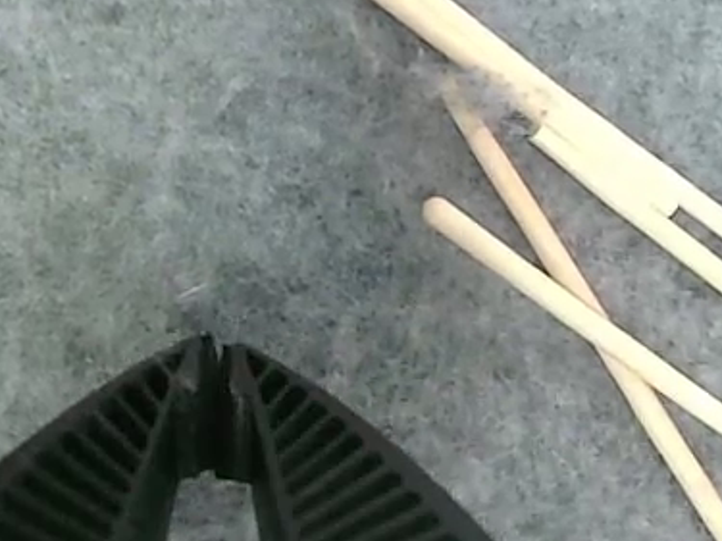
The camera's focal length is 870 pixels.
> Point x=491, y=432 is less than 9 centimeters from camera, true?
No
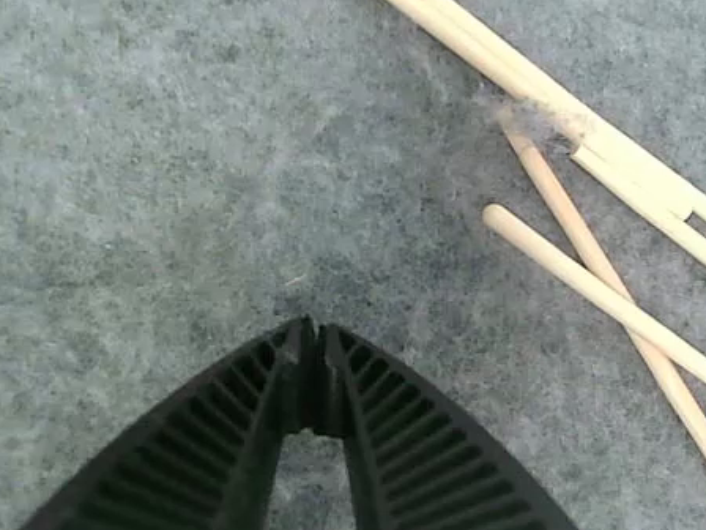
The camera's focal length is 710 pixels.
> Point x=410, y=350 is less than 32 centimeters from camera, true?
Yes
